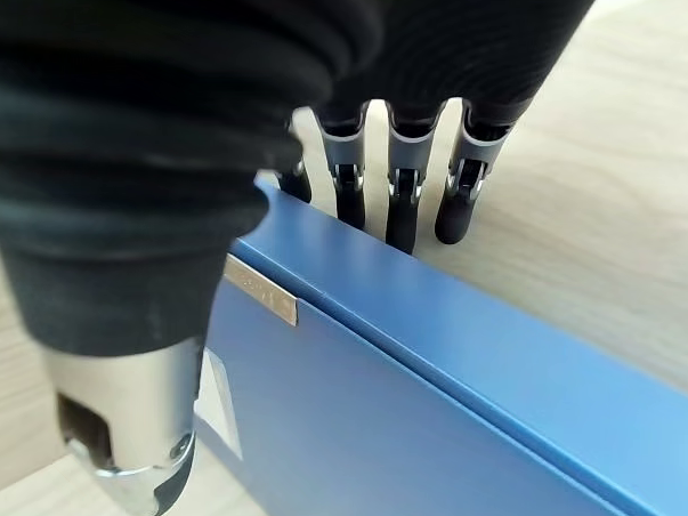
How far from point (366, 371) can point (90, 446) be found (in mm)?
70

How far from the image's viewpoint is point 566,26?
71mm

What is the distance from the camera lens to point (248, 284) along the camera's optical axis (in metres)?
0.102

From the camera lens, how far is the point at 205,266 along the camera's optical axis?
0.234 feet

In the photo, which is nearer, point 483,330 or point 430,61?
point 430,61

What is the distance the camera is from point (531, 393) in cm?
9.5

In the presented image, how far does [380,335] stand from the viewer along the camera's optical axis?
0.294 feet

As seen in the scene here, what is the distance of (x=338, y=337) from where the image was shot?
0.089m

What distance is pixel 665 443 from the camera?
0.089 meters

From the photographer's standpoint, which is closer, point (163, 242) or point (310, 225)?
point (163, 242)

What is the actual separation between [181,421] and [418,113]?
106mm

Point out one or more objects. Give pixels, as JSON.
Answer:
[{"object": "blue folder", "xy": [436, 378]}, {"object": "cabinet", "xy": [482, 344]}]

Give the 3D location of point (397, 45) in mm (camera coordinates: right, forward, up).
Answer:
(10, 73, 41)

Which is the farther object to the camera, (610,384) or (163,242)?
(610,384)

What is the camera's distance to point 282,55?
0.055 meters

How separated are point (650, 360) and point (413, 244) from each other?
93 mm

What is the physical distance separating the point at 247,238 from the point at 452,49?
0.065 m

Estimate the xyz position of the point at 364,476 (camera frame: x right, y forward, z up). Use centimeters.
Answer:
(0.7, 12.1, -7.6)
